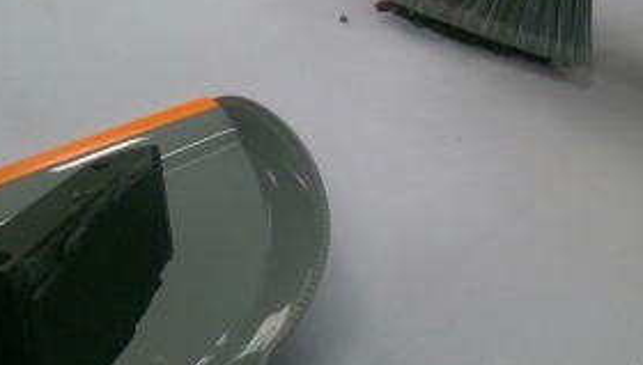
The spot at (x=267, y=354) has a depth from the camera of 5.6 inches.
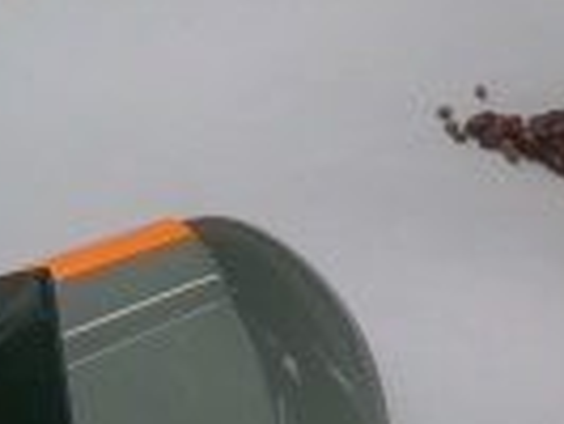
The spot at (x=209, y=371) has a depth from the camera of 9.3 inches.
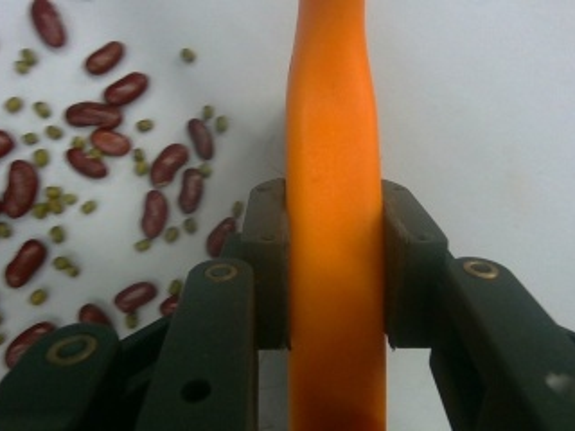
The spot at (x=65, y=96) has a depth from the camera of 5.2 inches.
